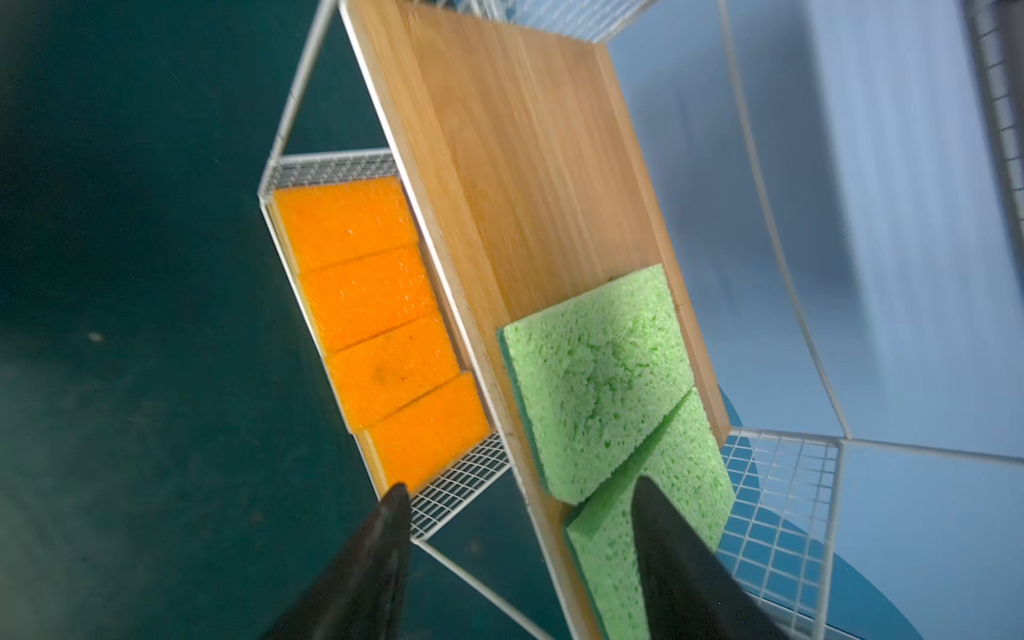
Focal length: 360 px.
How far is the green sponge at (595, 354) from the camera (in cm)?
15.9
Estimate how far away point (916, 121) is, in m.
0.272
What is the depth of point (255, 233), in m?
0.316
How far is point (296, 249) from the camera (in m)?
0.305
